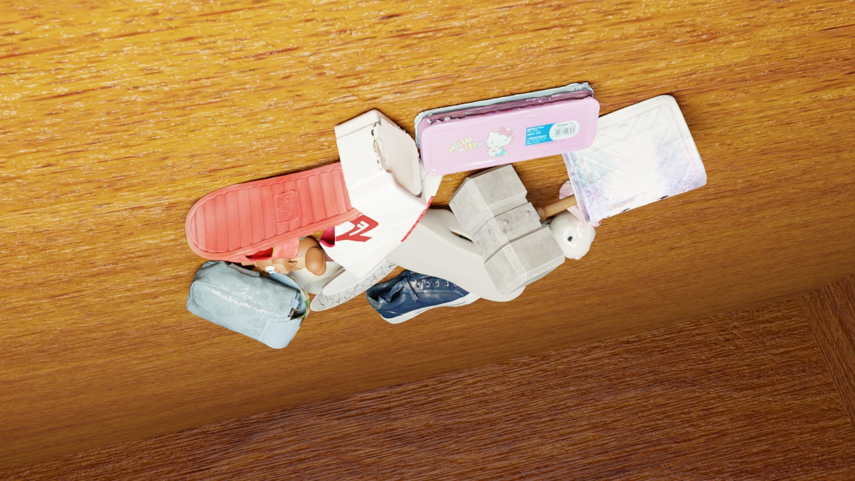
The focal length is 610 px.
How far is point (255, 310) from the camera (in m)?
0.953
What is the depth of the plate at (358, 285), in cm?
104.1
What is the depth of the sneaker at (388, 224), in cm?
81.6
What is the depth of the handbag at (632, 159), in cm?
80.4
